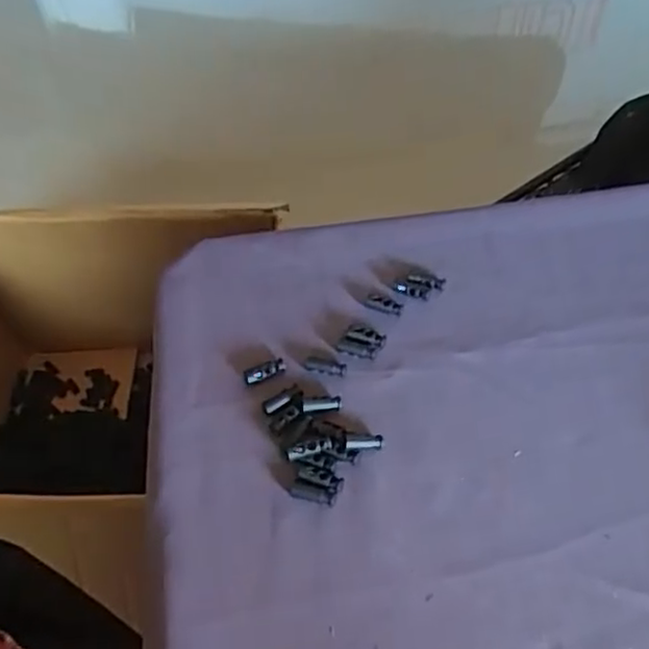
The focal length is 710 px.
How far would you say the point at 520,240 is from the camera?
0.488 meters

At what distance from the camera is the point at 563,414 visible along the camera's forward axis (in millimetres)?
405

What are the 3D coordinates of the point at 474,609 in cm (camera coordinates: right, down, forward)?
(7.4, 14.0, 34.0)

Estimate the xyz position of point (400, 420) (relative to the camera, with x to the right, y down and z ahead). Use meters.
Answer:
(0.044, 0.055, 0.402)

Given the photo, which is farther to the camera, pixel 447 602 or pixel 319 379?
pixel 319 379

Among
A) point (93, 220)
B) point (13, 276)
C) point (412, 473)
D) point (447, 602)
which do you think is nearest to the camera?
point (447, 602)

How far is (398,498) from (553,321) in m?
0.160

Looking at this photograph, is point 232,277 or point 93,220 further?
point 93,220

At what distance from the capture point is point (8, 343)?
3.591 feet

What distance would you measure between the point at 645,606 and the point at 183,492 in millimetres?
243

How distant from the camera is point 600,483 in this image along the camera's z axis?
0.379 m

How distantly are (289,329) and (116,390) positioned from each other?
0.628 metres

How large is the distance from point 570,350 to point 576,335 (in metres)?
0.012

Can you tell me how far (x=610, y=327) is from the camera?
1.448 feet

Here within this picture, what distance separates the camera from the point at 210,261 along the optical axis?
0.474 metres

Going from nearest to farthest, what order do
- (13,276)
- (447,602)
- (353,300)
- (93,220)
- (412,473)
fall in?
(447,602) → (412,473) → (353,300) → (93,220) → (13,276)

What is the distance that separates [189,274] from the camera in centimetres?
47.1

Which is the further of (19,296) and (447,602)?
(19,296)

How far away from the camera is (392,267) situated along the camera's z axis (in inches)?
18.62

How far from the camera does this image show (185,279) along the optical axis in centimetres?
46.8

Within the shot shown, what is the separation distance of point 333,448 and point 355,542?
52mm

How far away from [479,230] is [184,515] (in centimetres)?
27.5

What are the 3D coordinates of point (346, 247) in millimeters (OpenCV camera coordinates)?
(15, -52, 483)
